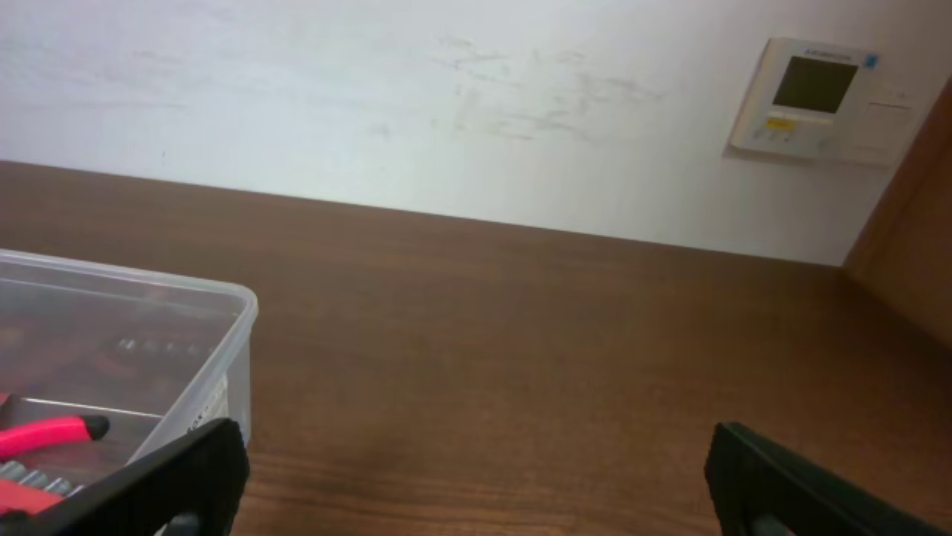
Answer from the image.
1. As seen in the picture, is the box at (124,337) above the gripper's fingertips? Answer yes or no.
Yes
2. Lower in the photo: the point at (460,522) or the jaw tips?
The point at (460,522)
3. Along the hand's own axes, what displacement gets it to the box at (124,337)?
19.6 centimetres left, then 7.6 centimetres down, then 15.4 centimetres forward
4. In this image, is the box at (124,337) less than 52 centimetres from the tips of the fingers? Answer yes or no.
Yes
